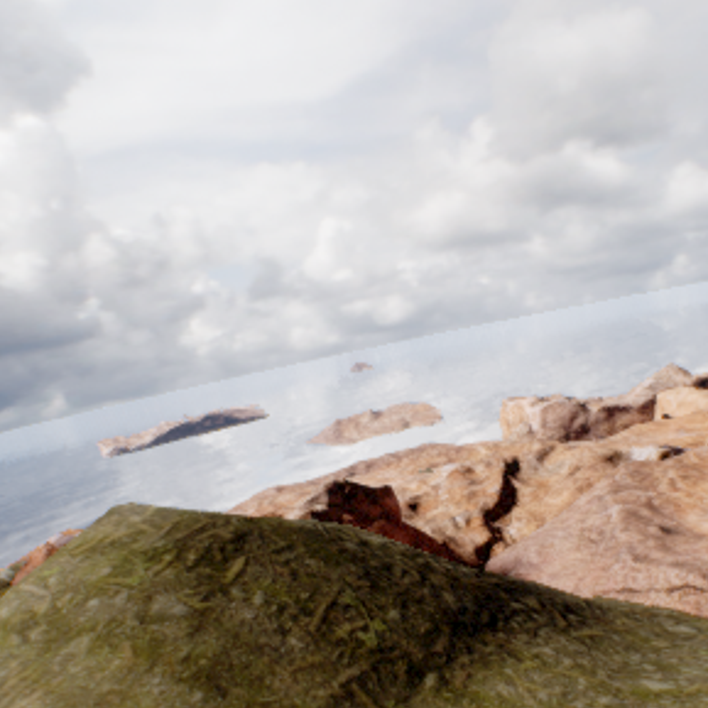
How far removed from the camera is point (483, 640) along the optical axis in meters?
20.6

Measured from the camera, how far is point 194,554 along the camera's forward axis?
70.6 feet

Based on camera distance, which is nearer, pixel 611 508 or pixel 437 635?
pixel 437 635

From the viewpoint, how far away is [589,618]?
2506 centimetres

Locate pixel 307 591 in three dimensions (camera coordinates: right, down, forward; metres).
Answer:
(-1.23, 6.57, 20.68)

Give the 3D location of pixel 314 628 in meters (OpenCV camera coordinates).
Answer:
(-0.98, 7.10, 19.27)

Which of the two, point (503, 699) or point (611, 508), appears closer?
point (503, 699)

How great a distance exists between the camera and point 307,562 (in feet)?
72.2

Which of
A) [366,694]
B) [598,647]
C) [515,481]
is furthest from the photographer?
[515,481]

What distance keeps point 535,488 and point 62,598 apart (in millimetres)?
49074

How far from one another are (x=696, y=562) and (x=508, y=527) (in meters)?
22.6

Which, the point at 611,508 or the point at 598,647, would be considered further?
the point at 611,508

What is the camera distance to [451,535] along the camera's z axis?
5456 cm

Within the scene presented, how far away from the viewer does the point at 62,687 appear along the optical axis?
17.5m

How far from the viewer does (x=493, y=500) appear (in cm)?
6010

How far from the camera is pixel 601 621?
83.6 feet

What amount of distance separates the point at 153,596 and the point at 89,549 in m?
3.99

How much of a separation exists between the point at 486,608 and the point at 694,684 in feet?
21.1

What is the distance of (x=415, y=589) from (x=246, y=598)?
5172 mm

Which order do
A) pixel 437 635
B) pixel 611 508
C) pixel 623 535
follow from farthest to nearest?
pixel 611 508 > pixel 623 535 > pixel 437 635

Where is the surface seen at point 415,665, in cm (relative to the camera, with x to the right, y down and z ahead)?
(155, 799, 1879)

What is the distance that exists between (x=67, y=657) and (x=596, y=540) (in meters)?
33.2

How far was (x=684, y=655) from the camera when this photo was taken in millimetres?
22392
